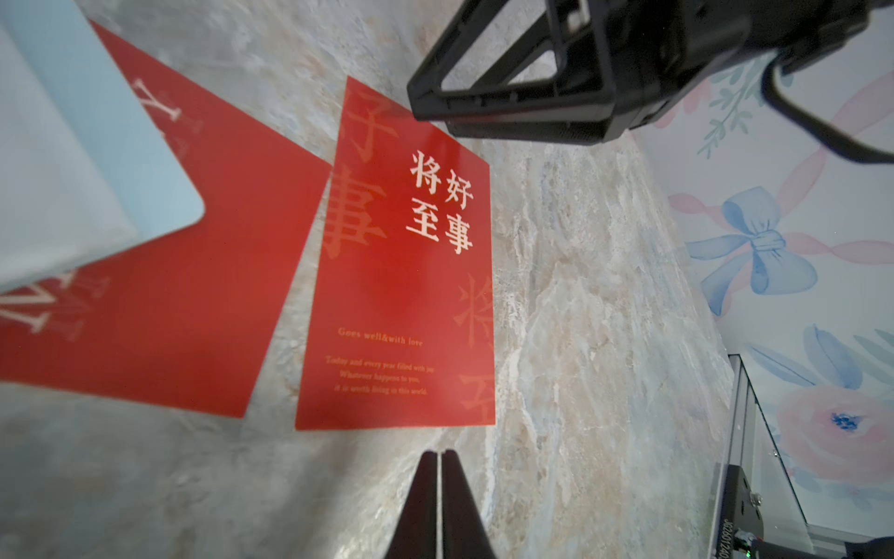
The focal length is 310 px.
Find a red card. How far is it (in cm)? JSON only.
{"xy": [398, 357], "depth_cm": 12.9}
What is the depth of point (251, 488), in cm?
9.1
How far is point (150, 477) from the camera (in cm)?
7.9
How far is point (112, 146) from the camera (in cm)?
8.6
